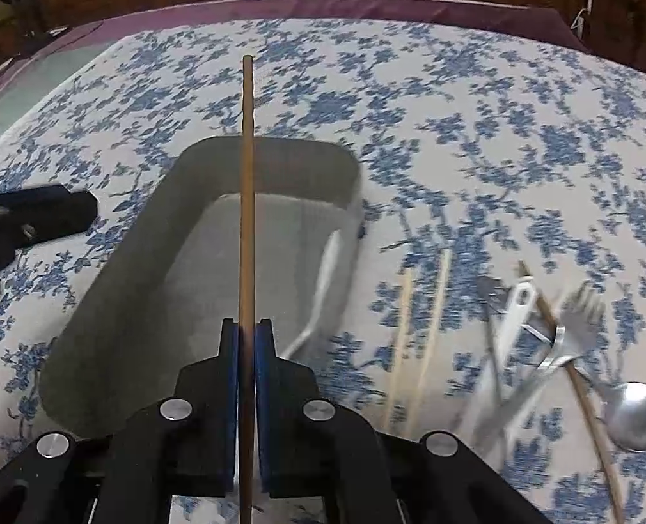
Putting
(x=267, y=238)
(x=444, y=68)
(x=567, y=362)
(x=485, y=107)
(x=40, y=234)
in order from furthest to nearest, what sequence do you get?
1. (x=444, y=68)
2. (x=485, y=107)
3. (x=267, y=238)
4. (x=567, y=362)
5. (x=40, y=234)

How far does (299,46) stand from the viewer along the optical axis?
1.536ft

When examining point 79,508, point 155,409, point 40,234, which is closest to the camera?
point 79,508

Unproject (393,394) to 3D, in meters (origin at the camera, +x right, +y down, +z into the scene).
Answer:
(0.039, 0.069, 0.199)

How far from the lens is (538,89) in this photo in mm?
376

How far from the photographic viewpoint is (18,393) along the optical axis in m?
0.197

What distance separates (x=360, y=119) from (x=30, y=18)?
6.004 ft

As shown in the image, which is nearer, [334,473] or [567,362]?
[334,473]

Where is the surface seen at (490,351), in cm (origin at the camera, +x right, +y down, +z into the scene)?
(9.7, 5.1, 20.8)

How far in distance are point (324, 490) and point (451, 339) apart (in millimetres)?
162

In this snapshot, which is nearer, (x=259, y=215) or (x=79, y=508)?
(x=79, y=508)

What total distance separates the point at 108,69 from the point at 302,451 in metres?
0.649

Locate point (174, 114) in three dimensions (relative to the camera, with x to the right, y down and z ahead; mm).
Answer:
(-159, -163, 389)

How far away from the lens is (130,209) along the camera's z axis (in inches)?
11.74

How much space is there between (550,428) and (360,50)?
0.450m

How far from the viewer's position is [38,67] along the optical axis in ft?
2.038

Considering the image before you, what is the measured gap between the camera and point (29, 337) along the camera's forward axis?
0.224 meters

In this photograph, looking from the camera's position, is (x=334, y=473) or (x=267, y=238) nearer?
(x=334, y=473)

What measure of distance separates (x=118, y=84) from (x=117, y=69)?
67 millimetres

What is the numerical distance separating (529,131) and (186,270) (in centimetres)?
32.8

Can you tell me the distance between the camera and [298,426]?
0.260 ft

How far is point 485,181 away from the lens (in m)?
0.290

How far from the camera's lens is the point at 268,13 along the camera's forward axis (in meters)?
0.897
